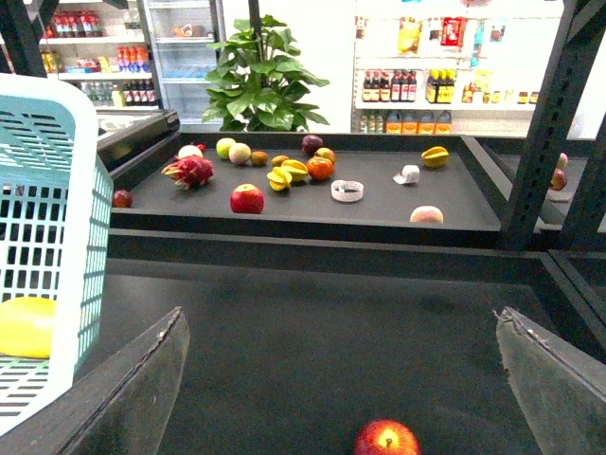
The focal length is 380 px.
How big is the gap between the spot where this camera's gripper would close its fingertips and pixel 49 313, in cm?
42.5

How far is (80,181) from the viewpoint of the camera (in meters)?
0.30

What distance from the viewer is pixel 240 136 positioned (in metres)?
1.56

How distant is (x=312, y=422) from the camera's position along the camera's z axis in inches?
21.02

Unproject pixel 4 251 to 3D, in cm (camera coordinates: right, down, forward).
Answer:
(-36.5, 2.4, 45.6)

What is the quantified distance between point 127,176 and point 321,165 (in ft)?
2.03

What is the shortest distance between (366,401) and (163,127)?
4.208 ft

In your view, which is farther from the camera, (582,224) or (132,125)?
(132,125)

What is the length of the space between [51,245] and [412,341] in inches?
22.26

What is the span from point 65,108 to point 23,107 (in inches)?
1.76

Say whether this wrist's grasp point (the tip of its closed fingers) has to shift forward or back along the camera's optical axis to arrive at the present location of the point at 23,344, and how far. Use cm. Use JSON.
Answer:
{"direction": "forward", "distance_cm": 29.6}

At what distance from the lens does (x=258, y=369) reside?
0.62 m

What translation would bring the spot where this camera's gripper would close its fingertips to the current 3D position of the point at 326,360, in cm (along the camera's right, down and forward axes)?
(3.0, 19.2, 52.8)

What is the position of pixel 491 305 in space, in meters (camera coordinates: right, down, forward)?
(0.358, 0.140, 0.712)

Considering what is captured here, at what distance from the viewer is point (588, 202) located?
2.370 feet

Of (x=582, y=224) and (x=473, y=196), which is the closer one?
(x=582, y=224)

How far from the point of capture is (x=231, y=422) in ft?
1.77

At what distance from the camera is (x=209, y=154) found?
1487mm

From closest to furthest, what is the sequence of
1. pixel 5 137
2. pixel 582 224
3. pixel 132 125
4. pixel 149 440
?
pixel 149 440 < pixel 5 137 < pixel 582 224 < pixel 132 125

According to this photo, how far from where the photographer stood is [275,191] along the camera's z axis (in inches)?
46.32

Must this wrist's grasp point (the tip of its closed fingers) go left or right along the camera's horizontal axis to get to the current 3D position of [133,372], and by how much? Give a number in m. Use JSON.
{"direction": "left", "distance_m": 0.041}

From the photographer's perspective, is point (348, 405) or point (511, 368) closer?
point (511, 368)

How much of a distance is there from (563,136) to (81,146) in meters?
0.73

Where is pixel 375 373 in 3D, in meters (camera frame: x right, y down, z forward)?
(0.116, 0.226, 0.604)

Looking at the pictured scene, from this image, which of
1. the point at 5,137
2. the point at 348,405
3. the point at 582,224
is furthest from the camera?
the point at 582,224

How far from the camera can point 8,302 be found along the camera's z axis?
417 mm

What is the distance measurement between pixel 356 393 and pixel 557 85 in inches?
23.31
